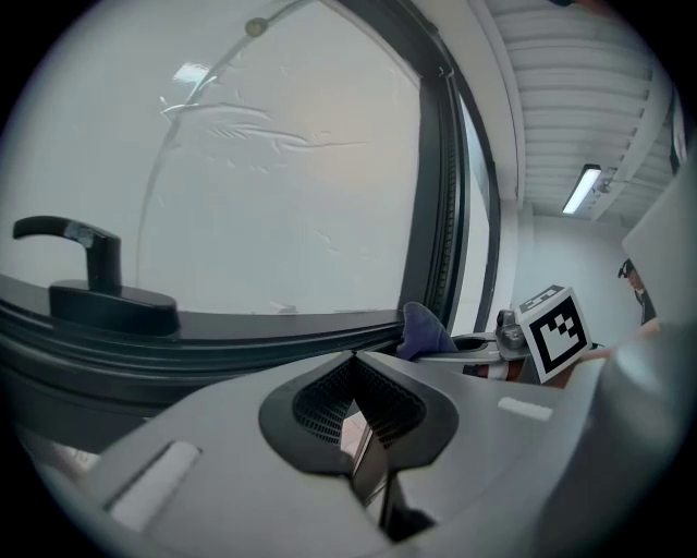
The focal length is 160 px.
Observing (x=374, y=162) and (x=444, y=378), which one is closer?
(x=444, y=378)

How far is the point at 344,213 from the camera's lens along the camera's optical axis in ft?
0.71

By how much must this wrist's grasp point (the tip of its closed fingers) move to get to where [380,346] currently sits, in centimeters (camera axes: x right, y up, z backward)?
(2.9, -3.8, -9.3)

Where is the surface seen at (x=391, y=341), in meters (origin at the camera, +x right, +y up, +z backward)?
(0.056, -0.093, -0.219)

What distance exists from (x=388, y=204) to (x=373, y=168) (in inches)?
2.66

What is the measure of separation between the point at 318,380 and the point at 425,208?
353 millimetres

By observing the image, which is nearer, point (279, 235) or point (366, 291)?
point (279, 235)

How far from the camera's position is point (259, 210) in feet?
0.48

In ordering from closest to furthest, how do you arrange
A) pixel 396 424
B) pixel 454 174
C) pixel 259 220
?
1. pixel 396 424
2. pixel 259 220
3. pixel 454 174

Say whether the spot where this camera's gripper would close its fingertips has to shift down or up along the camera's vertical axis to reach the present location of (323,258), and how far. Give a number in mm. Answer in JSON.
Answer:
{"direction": "up", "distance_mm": 75}

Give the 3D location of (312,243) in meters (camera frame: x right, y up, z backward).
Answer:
(-0.048, 0.039, -0.193)

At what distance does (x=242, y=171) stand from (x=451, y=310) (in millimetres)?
389

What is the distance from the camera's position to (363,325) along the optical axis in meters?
0.20

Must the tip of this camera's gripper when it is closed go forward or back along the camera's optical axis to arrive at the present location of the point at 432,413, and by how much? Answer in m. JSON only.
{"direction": "back", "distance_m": 0.066}

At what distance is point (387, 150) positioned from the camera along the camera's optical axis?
0.847 ft

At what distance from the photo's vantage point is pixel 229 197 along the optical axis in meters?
0.12

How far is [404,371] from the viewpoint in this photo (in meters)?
0.07

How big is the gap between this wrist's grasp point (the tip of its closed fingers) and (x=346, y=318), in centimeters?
10.9

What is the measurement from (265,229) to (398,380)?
171mm

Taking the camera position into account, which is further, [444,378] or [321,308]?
[321,308]

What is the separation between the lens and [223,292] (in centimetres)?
13.6

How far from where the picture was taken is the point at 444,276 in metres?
0.29

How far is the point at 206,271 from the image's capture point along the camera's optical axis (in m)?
0.12

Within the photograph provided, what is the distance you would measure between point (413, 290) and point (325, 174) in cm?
25.9

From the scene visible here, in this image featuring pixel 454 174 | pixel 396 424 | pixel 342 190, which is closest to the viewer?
pixel 396 424

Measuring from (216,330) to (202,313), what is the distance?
0.126 ft

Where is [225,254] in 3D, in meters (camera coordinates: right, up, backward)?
(-0.119, 0.020, -0.133)
